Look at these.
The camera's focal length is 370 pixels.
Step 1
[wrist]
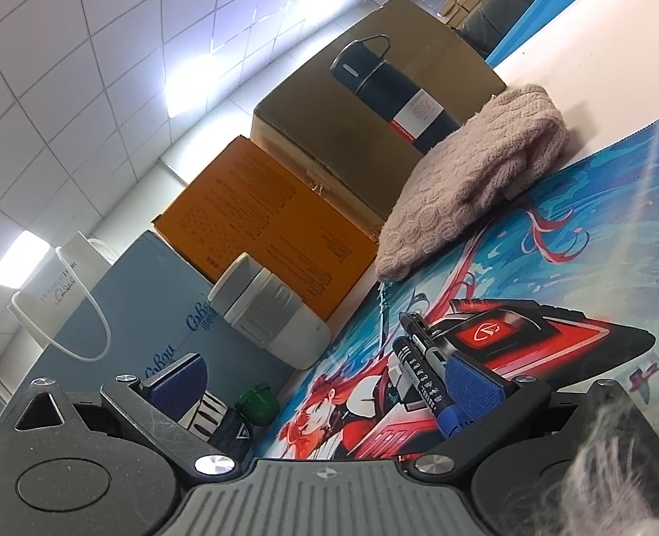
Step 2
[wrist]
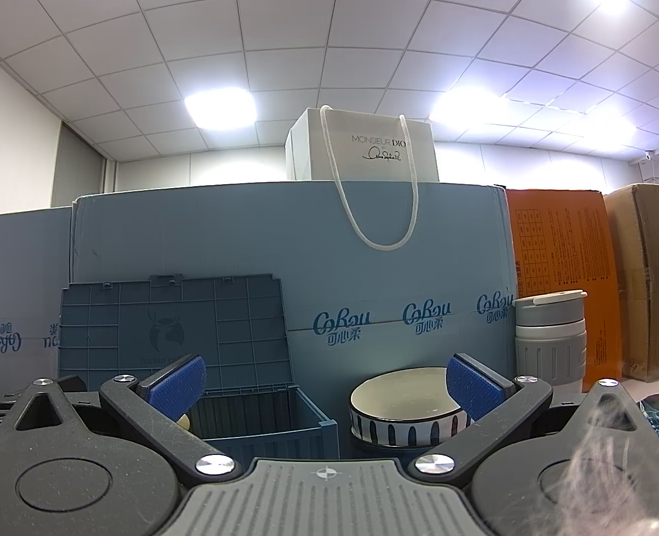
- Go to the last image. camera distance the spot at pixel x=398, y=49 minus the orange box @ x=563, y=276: 198 cm
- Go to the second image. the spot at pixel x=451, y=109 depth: 336 cm
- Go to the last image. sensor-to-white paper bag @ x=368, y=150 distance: 39 cm
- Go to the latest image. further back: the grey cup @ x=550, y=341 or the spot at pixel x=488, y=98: the spot at pixel x=488, y=98
